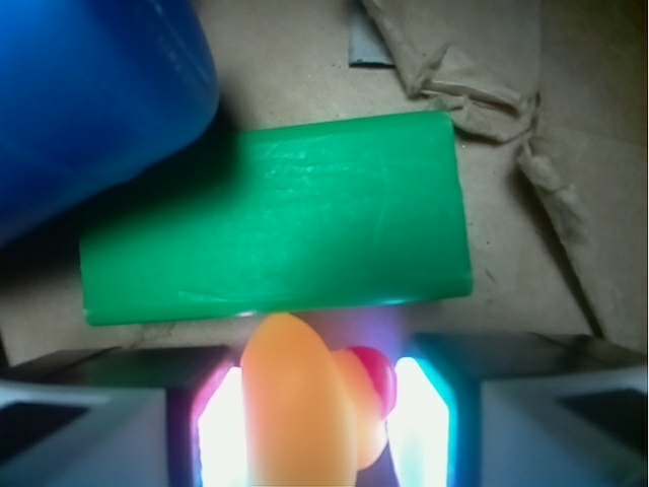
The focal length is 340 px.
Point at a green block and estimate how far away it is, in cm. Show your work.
Pixel: (332, 213)
Edges: (82, 243), (462, 202)
Apparent span = sqrt((462 - 82)**2 + (243 - 202)**2) = 382 px
True span ~ 6.0 cm
Distance = focal length * true span / apparent span = 340 * 6.0 / 382 = 5.3 cm
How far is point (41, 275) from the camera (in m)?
0.068
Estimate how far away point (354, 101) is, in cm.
6.6
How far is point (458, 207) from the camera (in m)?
0.048
